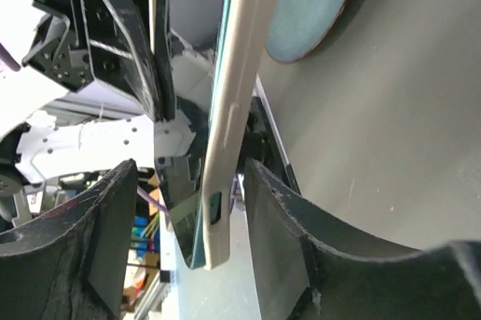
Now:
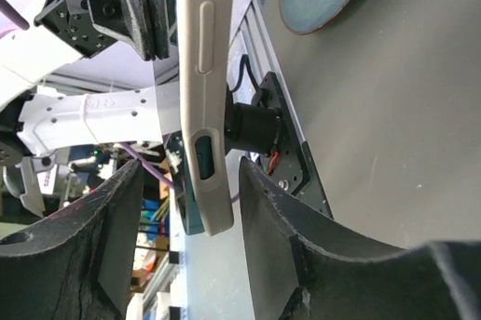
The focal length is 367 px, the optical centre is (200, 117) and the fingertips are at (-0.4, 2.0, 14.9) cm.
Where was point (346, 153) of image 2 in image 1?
[326, 177]
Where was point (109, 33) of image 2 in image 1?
[109, 85]
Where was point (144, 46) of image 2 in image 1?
[155, 111]
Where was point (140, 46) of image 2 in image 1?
[150, 110]
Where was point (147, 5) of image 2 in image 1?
[158, 76]
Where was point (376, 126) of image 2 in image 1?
[352, 152]
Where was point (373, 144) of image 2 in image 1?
[350, 169]
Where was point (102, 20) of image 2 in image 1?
[101, 75]
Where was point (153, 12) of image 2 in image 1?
[163, 83]
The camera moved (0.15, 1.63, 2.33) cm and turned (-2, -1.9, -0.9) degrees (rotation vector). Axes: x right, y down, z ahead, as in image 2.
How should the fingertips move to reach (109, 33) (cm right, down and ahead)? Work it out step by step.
Match in image 1: (109, 85)
Lens distortion: small
With the camera's turn undone = (109, 85) rotated by (2, 1.9, 0.9) degrees = (122, 71)
Parallax in y = 71 − 33 = 38 px
Pixels from centre = 71 − 117 = -46 px
Depth = (focal length × move down − pixels from centre × move ahead) / parallax = (367 × 1.63 − (-46) × 2.33) / 38 = (598.21 − (-107.18)) / 38 = 705.39 / 38 = 18.6 cm
Right of the camera = (x − centre x) × depth / focal length = (109 − 200) × 18.6 / 367 = -4.6 cm
Down from the camera = (y − centre y) × depth / focal length = (33 − 117) × 18.6 / 367 = -4.3 cm
From the fingertips = (right, down, depth) − fingertips = (-4.6, -4.3, 18.6) − (-0.4, 2.0, 14.9) = (-4.2, -6.3, 3.7) cm
Between the fingers? no
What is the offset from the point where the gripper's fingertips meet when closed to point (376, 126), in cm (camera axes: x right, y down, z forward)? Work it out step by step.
Match in image 1: (352, 152)
Lens distortion: small
With the camera's turn undone = (352, 152) rotated by (2, 1.9, 0.9) degrees = (366, 142)
Parallax in y = 142 − 126 = 16 px
Pixels from centre = 142 − 117 = 25 px
Depth = (focal length × move down − pixels from centre × move ahead) / parallax = (367 × 1.63 − 25 × 2.33) / 16 = (598.21 − 58.25) / 16 = 539.96 / 16 = 33.7 cm
Right of the camera ≈ 16.4 cm
Down from the camera ≈ 0.8 cm
From the fingertips = (right, down, depth) − fingertips = (16.4, 0.8, 33.7) − (-0.4, 2.0, 14.9) = (16.8, -1.2, 18.8) cm
Between the fingers? no
